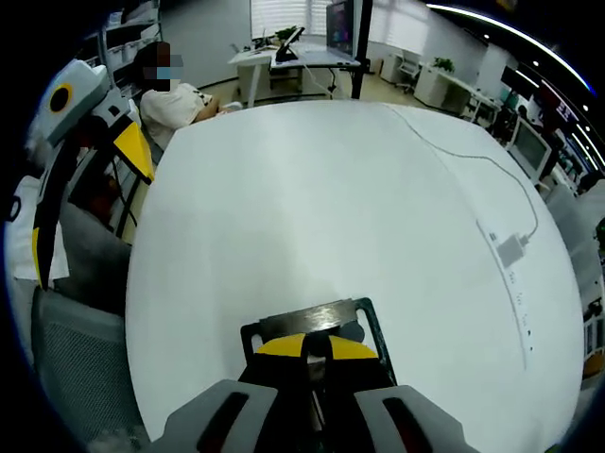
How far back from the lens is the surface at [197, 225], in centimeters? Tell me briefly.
The camera sees the surface at [197, 225] at a depth of 24.1 cm.
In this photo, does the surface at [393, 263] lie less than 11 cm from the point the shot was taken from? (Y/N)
N
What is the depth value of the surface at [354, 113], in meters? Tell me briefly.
The camera is separated from the surface at [354, 113] by 0.416 m.
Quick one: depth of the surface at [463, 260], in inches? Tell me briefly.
Relative to the camera, the surface at [463, 260] sits at a depth of 9.1 in.
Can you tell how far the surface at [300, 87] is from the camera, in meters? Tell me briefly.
From where the picture was taken, the surface at [300, 87] is about 2.085 m away.
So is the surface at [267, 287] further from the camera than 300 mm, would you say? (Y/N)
N
